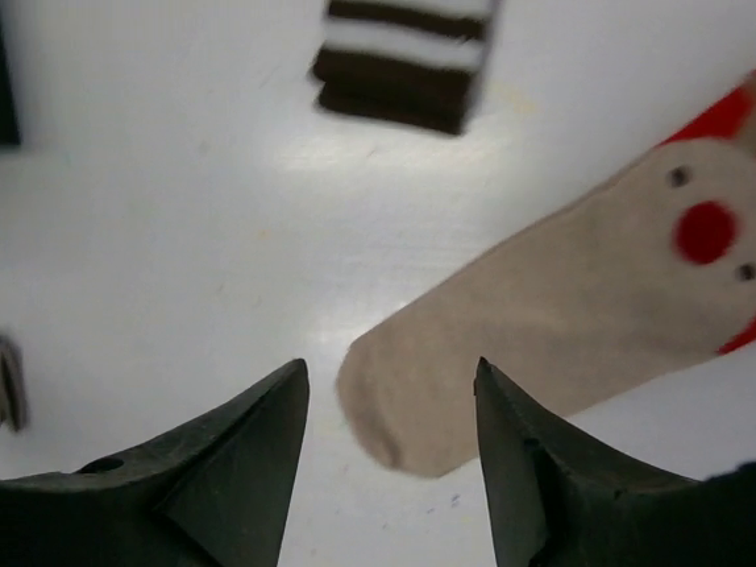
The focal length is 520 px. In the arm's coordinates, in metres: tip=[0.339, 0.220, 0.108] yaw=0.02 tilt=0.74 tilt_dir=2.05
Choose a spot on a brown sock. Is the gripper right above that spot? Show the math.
Brown sock: pixel (682, 260)
Going straight down, the gripper lands at: (481, 306)
Gap right in the image ≈ 0.082 m
Gap up in the image ≈ 0.025 m
Image right, in the arm's axes = (cos(yaw), sin(yaw)) = (cos(0.02), sin(0.02)) = (1.000, 0.020)
Image up, in the arm's axes = (-sin(yaw), cos(yaw)) = (-0.020, 1.000)
Move = gap right * image right + gap up * image up = 0.082 * (1.000, 0.020) + 0.025 * (-0.020, 1.000) = (0.082, 0.027) m
Target = tip + move = (0.339, 0.220) + (0.082, 0.027) = (0.421, 0.247) m
Distance to move = sqrt(0.082^2 + 0.027^2) = 0.086 m
Lined up (within 0.02 m)? 0.086 >= 0.02, so no
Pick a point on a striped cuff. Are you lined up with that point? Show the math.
Striped cuff: pixel (402, 59)
Going straight down, the gripper lands at: (481, 306)
Gap right in the image ≈ -0.033 m
Gap up in the image ≈ 0.106 m
Image right, in the arm's axes = (cos(yaw), sin(yaw)) = (cos(0.02), sin(0.02)) = (1.000, 0.020)
Image up, in the arm's axes = (-sin(yaw), cos(yaw)) = (-0.020, 1.000)
Move = gap right * image right + gap up * image up = -0.033 * (1.000, 0.020) + 0.106 * (-0.020, 1.000) = (-0.035, 0.105) m
Target = tip + move = (0.339, 0.220) + (-0.035, 0.105) = (0.304, 0.325) m
Distance to move = sqrt((-0.035)^2 + 0.105^2) = 0.111 m
Lined up (within 0.02 m)? 0.111 >= 0.02, so no
